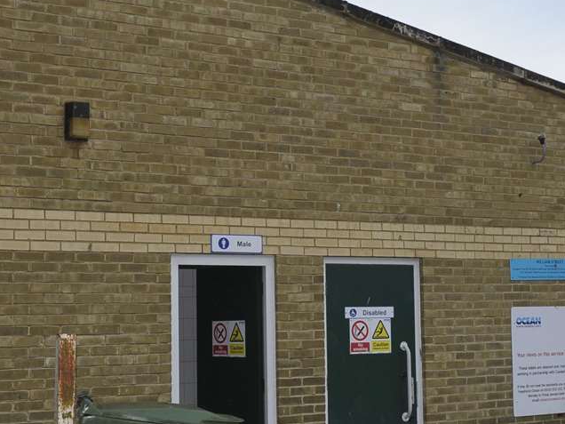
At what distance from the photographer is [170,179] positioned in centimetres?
836

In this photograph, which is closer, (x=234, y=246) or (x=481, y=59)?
(x=234, y=246)

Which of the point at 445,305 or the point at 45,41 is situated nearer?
the point at 45,41

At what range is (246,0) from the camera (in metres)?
8.94

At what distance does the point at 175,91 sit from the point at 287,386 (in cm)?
273

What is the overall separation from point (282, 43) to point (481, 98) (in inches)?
92.9

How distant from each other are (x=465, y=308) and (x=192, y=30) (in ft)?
12.5

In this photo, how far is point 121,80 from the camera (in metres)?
8.20

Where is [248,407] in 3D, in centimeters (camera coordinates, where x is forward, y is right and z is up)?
(891, -30, -174)

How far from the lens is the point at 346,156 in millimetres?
9339

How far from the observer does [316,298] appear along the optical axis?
902 cm

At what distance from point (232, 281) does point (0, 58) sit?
287 cm

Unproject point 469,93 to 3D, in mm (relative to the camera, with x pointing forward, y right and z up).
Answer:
(10189, 1886, 1189)

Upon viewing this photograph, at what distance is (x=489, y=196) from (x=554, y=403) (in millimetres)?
2280

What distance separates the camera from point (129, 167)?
8.17 m

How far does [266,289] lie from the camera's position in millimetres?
8836

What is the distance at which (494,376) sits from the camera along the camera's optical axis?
10.0 m

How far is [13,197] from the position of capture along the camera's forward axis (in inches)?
301

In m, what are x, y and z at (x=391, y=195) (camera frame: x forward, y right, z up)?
(9.57, 1.03, 0.16)

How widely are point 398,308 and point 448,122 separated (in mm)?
1933

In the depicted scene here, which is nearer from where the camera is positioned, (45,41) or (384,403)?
(45,41)
